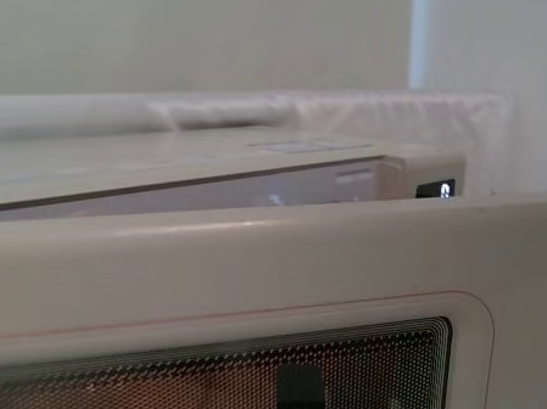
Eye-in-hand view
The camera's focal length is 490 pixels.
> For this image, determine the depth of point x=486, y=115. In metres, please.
around 0.900 metres
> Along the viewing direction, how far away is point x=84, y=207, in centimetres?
around 23.2 centimetres
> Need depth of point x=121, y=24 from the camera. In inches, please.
around 24.5 inches
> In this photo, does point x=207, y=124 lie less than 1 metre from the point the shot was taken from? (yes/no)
yes
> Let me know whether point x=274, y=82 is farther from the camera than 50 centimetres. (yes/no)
yes
